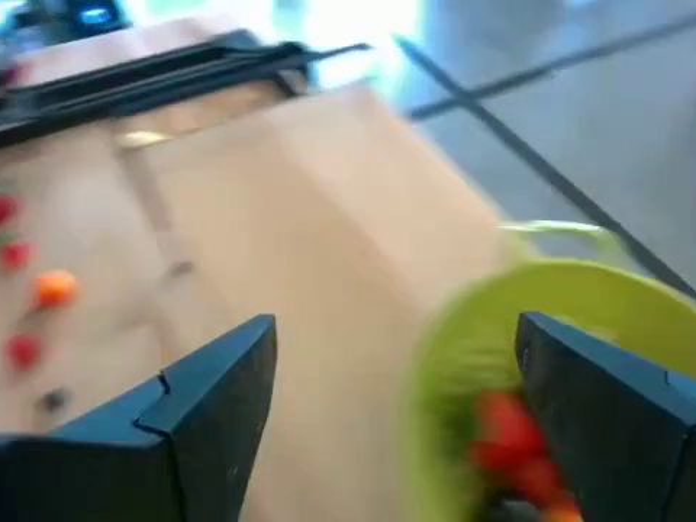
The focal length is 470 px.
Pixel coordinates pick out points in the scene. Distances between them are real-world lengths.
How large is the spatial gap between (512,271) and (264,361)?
0.141m

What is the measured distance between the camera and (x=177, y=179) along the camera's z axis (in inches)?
12.76

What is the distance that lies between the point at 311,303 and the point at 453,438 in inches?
4.34

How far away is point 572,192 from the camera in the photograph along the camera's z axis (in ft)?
5.649

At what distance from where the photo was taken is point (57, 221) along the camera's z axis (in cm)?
48.1

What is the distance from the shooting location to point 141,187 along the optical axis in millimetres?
511

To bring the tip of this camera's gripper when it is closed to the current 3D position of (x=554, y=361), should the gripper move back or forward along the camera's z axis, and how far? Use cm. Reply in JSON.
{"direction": "back", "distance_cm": 1.8}

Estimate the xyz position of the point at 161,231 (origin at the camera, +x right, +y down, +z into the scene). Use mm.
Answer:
(-187, -30, 479)

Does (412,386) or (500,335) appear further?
(500,335)

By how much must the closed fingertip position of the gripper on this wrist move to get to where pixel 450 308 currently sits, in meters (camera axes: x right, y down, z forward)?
(0.028, 0.000, 0.080)

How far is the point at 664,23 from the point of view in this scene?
2475 millimetres

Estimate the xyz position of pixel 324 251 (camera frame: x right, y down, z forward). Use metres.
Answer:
(-0.015, -0.006, 0.293)

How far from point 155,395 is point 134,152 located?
0.538 m

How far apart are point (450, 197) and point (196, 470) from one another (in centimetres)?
28.3

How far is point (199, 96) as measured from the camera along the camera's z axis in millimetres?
603

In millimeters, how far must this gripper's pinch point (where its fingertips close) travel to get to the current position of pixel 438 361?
85

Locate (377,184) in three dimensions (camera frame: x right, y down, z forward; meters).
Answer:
(0.021, -0.053, 0.328)

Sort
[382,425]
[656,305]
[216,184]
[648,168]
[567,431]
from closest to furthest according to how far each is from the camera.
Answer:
[567,431] < [656,305] < [382,425] < [216,184] < [648,168]

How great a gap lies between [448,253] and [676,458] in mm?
237

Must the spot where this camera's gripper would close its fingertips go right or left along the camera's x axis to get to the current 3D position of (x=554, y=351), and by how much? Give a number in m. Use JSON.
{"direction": "right", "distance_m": 0.027}

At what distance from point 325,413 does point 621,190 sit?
186.2 centimetres

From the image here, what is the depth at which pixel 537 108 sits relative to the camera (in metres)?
2.001

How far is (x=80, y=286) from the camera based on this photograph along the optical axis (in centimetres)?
43.7

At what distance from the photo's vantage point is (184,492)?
62 millimetres

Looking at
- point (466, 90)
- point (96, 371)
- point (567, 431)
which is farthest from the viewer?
point (466, 90)

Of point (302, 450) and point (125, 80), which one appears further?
point (125, 80)

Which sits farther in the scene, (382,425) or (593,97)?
(593,97)
